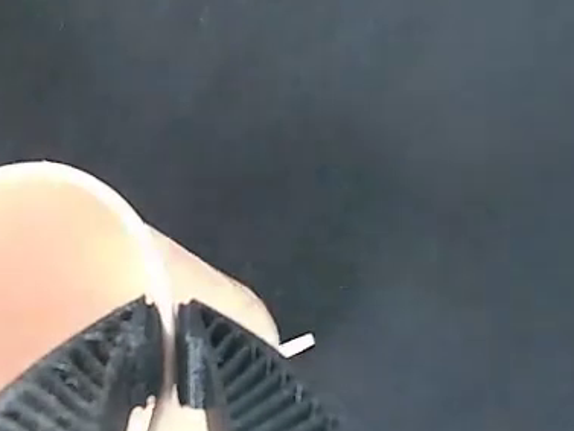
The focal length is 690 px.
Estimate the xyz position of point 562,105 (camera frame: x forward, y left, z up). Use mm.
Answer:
(263, -98, 39)

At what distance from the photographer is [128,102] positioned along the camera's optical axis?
0.234 m

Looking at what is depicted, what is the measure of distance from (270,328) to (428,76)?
105mm

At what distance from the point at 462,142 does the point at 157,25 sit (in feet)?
0.379

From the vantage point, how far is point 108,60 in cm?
23.2

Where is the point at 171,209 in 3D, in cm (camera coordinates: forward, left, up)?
(24.0, 4.1, 0.2)

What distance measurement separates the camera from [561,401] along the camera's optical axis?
0.272m

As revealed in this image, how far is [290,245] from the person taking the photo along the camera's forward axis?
0.249 metres

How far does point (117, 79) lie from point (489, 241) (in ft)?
0.477

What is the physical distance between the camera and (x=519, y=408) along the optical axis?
27.0 centimetres

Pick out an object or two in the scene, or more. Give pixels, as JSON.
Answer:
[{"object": "paper cup", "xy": [6, 314]}]

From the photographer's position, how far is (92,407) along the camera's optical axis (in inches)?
3.84

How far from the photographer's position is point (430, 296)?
0.853ft

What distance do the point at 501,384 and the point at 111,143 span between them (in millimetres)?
168

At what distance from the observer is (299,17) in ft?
0.795
